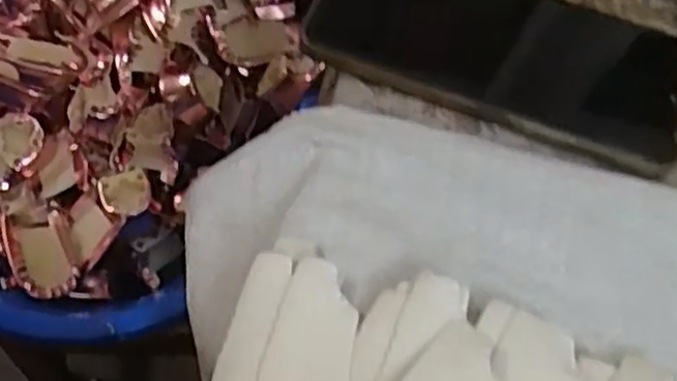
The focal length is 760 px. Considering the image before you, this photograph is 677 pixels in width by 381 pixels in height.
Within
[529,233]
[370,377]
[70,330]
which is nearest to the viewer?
[370,377]

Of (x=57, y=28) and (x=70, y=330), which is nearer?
(x=70, y=330)

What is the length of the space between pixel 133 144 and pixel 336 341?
22.9 centimetres

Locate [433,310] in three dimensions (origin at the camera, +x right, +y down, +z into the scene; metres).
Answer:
(0.032, 0.042, 0.285)

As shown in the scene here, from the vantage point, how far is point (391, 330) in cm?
28.1

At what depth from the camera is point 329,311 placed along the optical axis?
28.6cm

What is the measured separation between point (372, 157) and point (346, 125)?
18 millimetres

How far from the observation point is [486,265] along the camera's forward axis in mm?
313

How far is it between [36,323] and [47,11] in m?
0.197

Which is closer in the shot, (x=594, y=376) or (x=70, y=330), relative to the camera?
(x=594, y=376)

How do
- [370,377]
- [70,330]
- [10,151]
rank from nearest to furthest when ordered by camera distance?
1. [370,377]
2. [70,330]
3. [10,151]

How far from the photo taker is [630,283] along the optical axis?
318 mm

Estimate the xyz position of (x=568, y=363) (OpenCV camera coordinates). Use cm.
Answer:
(7.8, 6.0, 29.2)

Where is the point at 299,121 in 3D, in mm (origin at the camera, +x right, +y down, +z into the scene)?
(-18, -30, 332)

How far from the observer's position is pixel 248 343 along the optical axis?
0.908 ft

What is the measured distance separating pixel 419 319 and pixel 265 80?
228 mm

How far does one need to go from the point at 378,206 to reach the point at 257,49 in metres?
0.204

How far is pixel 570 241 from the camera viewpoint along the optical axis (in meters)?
0.323

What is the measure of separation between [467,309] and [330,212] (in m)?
0.062

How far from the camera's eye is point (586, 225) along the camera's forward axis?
0.326 m

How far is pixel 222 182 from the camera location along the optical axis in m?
0.338

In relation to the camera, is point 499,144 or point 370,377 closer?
point 370,377

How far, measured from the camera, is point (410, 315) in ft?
0.929
